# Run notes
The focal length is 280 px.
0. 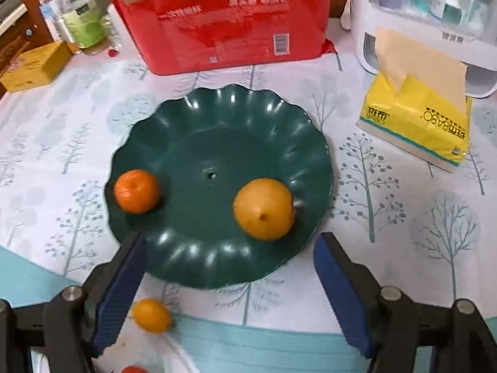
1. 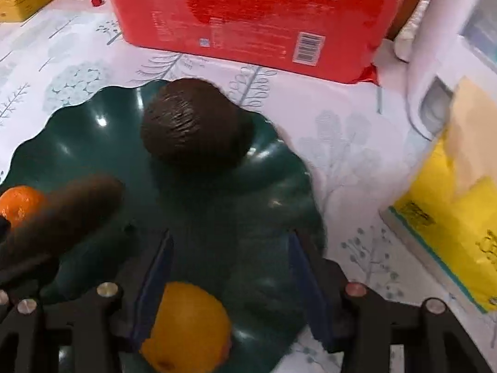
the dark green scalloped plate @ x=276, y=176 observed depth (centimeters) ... 18.9
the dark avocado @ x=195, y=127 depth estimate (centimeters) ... 16.3
